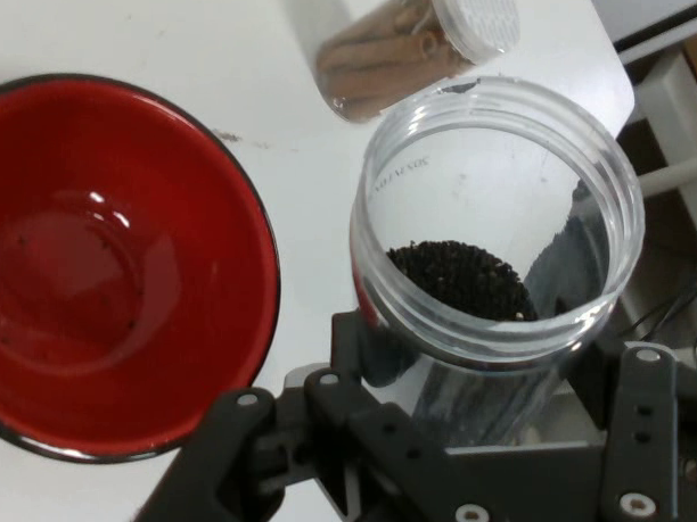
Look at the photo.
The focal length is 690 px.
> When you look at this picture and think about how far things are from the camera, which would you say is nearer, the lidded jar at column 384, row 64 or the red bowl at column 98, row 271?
The closer one is the red bowl.
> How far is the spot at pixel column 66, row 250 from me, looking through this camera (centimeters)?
Roughly 31.5 centimeters.
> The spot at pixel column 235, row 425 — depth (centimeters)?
It's about 12.8 centimeters away.
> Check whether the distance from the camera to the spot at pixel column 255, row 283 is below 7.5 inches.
no
